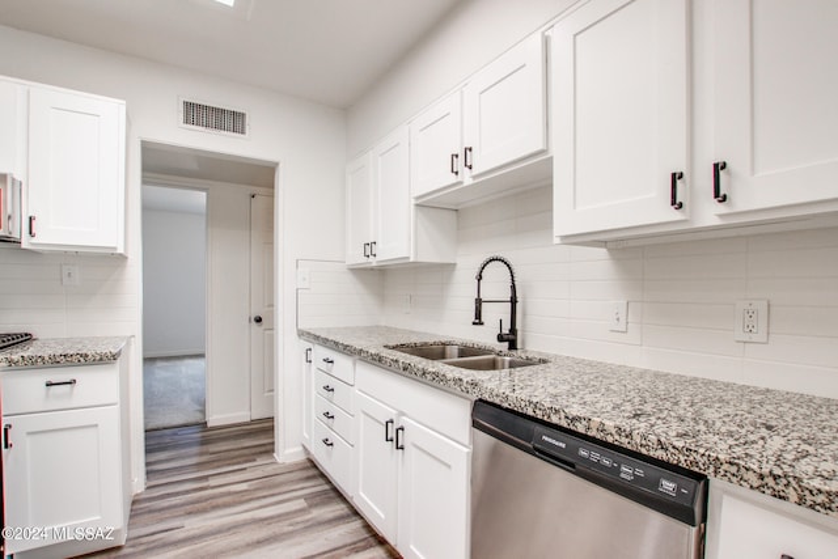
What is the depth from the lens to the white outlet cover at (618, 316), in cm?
150.9
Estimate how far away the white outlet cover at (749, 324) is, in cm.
117.2
